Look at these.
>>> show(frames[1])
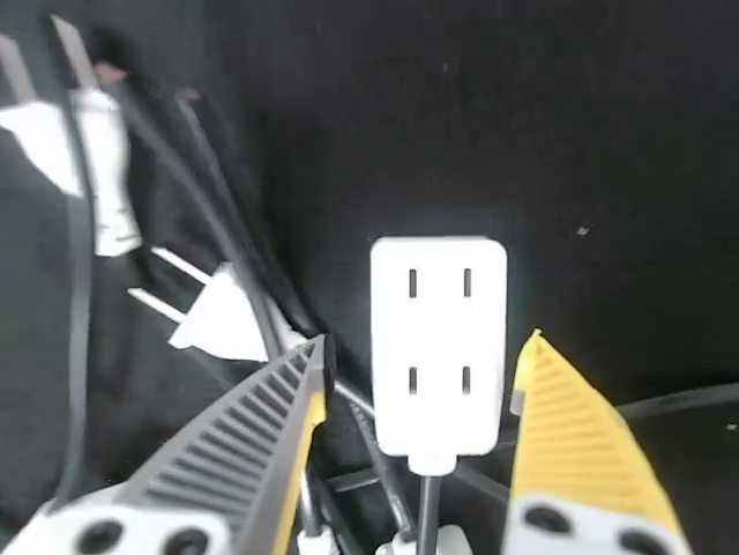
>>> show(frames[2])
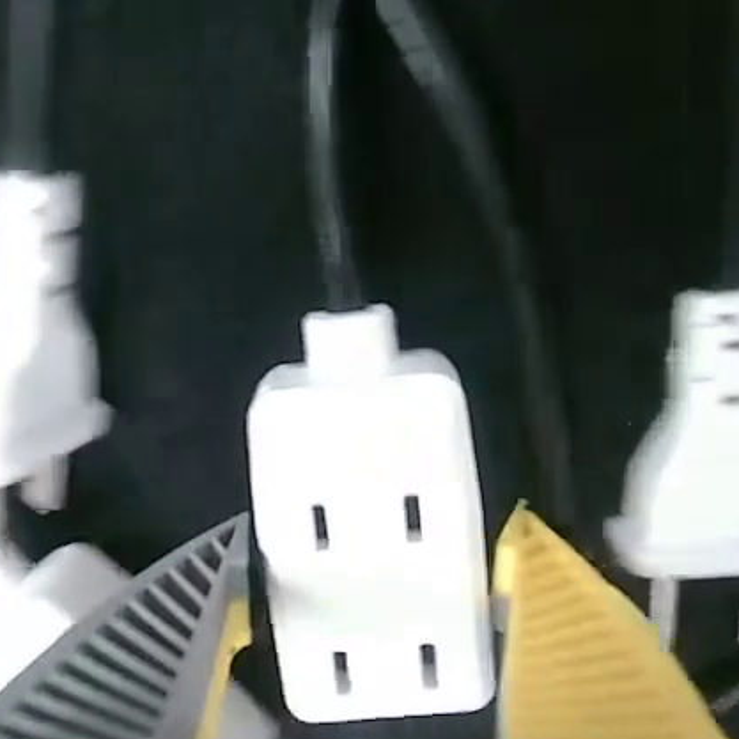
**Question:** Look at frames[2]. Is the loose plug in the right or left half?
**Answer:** right

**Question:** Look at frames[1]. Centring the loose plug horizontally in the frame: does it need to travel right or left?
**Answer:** right

